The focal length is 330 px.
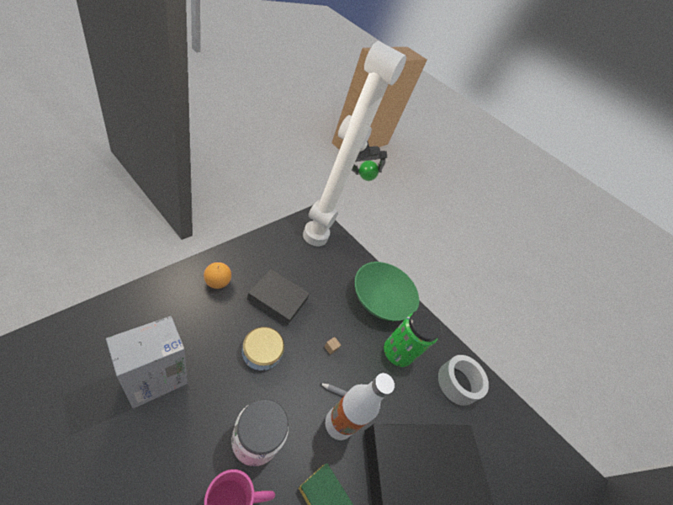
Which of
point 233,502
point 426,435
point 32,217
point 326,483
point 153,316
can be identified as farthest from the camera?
point 32,217

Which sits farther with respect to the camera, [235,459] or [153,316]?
[153,316]

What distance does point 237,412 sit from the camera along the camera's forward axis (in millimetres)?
632

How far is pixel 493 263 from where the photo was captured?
2406 mm

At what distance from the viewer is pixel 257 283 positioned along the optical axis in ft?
2.709

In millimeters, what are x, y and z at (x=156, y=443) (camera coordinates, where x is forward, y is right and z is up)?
(567, -304, -322)

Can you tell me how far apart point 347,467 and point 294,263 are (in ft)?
1.581

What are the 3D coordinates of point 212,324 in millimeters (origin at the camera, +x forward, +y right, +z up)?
(726, -269, -156)

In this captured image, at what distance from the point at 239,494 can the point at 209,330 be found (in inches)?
12.02

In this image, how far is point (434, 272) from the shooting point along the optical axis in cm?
216.7

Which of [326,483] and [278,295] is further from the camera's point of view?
[278,295]

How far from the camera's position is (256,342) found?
27.25 inches

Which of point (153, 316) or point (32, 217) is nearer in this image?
point (153, 316)

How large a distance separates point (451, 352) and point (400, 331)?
0.706ft

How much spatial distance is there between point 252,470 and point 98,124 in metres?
2.380

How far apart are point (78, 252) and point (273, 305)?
1.311 meters

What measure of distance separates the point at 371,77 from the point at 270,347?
58.2 centimetres

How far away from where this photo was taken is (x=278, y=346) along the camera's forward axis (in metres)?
0.702

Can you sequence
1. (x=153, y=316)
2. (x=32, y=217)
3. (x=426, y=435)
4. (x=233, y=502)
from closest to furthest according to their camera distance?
(x=233, y=502)
(x=426, y=435)
(x=153, y=316)
(x=32, y=217)

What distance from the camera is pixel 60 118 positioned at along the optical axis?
6.754ft

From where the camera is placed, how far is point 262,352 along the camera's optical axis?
68.4 cm

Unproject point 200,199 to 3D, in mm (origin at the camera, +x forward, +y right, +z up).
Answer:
(1971, -799, 309)

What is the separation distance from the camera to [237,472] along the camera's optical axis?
497mm
